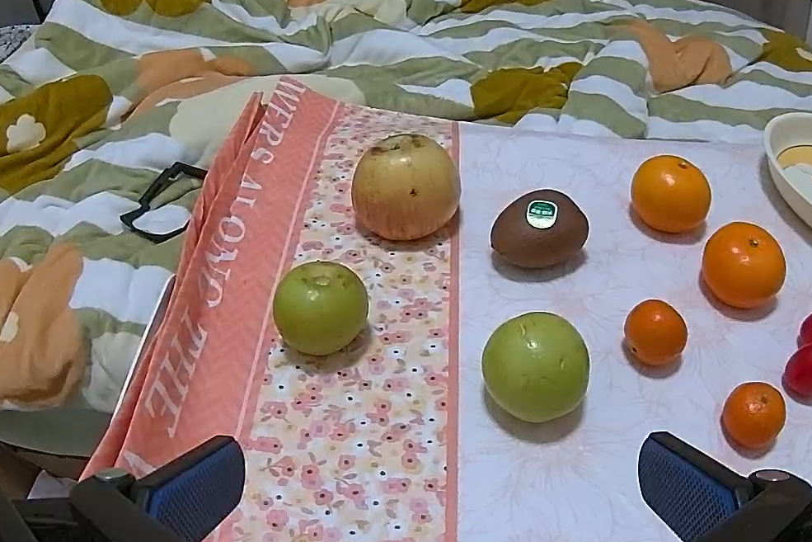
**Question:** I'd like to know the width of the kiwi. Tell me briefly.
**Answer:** Roughly 58 mm.

